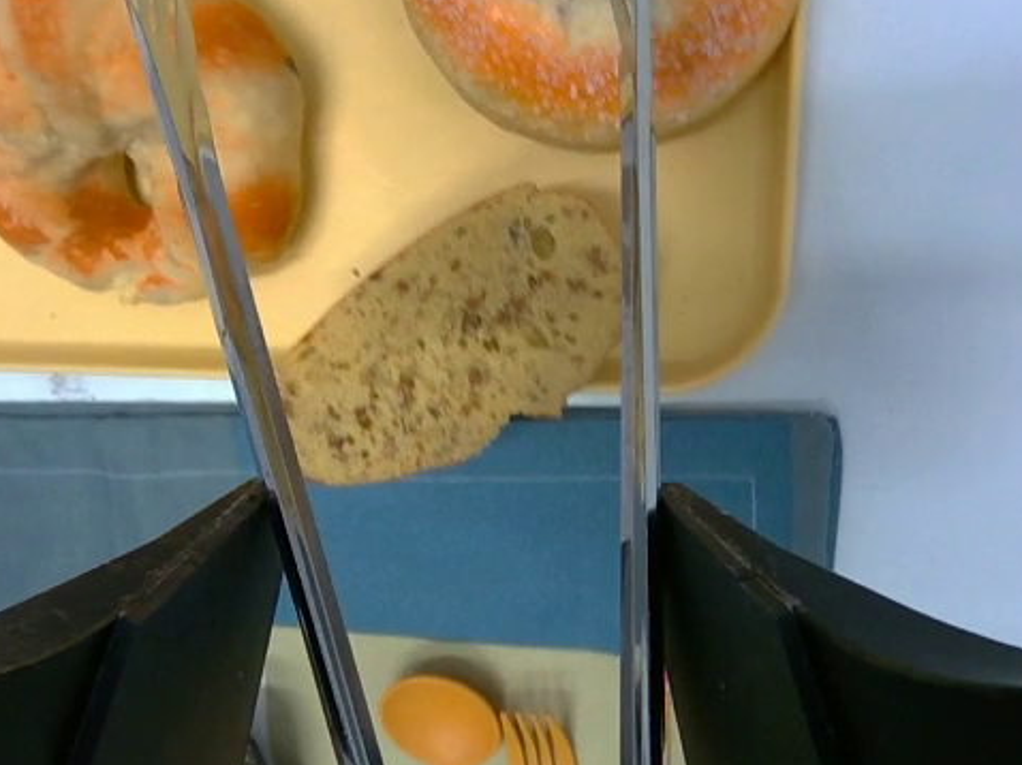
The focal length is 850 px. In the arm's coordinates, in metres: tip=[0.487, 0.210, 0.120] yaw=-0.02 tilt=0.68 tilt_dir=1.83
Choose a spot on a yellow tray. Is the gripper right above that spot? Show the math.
Yellow tray: at (362, 148)
Spot straight below the gripper: (535, 391)
Offset right in the image ≈ -0.057 m
Offset up in the image ≈ 0.067 m
Image right, in the arm's axes = (cos(yaw), sin(yaw)) = (cos(-0.02), sin(-0.02)) = (1.000, -0.020)
Image up, in the arm's axes = (-sin(yaw), cos(yaw)) = (0.020, 1.000)
Move = offset right × image right + offset up × image up = -0.057 × (1.000, -0.020) + 0.067 × (0.020, 1.000) = (-0.056, 0.068) m
Target = tip + move = (0.487, 0.210) + (-0.056, 0.068) = (0.431, 0.278) m
Length of the move = √((-0.056)² + 0.068²) = 0.088 m
Lined up (within 0.02 m)? 0.088 ≥ 0.02, so no
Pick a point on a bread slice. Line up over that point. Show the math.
Bread slice: at (445, 328)
Spot straight below the gripper: (535, 391)
Offset right in the image ≈ -0.022 m
Offset up in the image ≈ 0.018 m
Image right, in the arm's axes = (cos(yaw), sin(yaw)) = (cos(-0.02), sin(-0.02)) = (1.000, -0.020)
Image up, in the arm's axes = (-sin(yaw), cos(yaw)) = (0.020, 1.000)
Move = offset right × image right + offset up × image up = -0.022 × (1.000, -0.020) + 0.018 × (0.020, 1.000) = (-0.022, 0.018) m
Target = tip + move = (0.487, 0.210) + (-0.022, 0.018) = (0.465, 0.228) m
Length of the move = √((-0.022)² + 0.018²) = 0.028 m
Lined up already (within 0.02 m)? 0.028 ≥ 0.02, so no
